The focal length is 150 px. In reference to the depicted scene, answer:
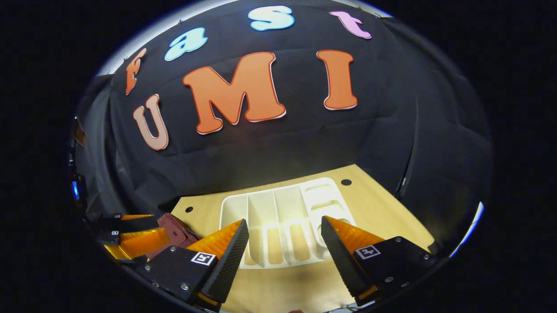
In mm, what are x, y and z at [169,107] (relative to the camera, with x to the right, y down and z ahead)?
(-471, -248, 458)

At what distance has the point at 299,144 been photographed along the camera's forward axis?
0.587m

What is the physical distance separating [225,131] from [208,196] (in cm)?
47.1

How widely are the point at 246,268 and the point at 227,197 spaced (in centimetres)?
27.7

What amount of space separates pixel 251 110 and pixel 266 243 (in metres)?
0.531

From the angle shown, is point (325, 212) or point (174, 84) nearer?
point (325, 212)

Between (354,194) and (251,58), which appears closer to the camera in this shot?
(251,58)

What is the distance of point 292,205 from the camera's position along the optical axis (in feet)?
1.418

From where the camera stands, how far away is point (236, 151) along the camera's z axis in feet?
1.937

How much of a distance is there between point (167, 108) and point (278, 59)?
513mm

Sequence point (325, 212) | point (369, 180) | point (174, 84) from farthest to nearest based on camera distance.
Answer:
point (369, 180), point (174, 84), point (325, 212)

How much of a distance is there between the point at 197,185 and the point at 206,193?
0.073 metres

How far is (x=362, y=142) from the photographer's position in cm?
59.8

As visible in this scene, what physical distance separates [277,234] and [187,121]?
61.2cm

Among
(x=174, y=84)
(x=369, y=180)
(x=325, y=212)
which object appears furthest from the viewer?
(x=369, y=180)

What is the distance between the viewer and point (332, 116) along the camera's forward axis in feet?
1.713

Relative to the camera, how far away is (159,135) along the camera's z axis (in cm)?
51.3

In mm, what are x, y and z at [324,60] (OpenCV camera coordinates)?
(167, -402, 396)

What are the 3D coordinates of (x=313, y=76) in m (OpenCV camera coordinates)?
(0.127, -0.329, 0.436)

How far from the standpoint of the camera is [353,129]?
0.558 m

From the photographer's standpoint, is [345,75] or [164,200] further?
[164,200]

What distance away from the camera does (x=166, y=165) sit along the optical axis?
1.955ft

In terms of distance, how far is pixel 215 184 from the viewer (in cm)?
69.8
